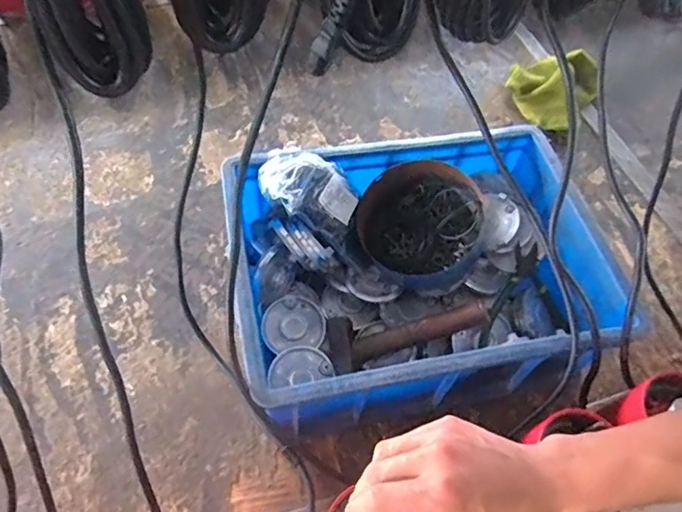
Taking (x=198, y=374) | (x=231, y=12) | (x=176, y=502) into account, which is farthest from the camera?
(x=198, y=374)

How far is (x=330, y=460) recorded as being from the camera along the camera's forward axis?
1.869ft

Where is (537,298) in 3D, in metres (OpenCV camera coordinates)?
(0.239, 0.051, 0.633)

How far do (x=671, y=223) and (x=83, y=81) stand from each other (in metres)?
0.816

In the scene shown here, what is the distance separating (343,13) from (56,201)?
55.8 cm

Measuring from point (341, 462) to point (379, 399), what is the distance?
0.264ft

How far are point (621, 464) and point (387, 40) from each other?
34.4 cm

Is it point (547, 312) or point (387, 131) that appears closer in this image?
point (547, 312)

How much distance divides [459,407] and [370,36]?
424mm

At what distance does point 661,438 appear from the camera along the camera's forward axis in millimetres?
347

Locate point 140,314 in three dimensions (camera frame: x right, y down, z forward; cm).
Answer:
(-25.0, 7.3, 65.0)

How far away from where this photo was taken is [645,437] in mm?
349

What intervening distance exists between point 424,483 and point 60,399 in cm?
44.8

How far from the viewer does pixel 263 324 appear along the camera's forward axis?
2.016 feet

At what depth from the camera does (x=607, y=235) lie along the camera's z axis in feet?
2.519

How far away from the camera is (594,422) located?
444 mm

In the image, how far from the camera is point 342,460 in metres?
0.573

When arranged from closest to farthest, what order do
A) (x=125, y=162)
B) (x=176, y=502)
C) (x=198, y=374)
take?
(x=176, y=502) → (x=198, y=374) → (x=125, y=162)

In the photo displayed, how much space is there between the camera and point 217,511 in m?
0.534

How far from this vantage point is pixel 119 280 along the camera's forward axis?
673 mm

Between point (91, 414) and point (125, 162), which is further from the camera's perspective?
point (125, 162)

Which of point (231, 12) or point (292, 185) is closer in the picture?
point (231, 12)

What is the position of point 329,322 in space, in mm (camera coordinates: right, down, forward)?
(-14, 80, 625)
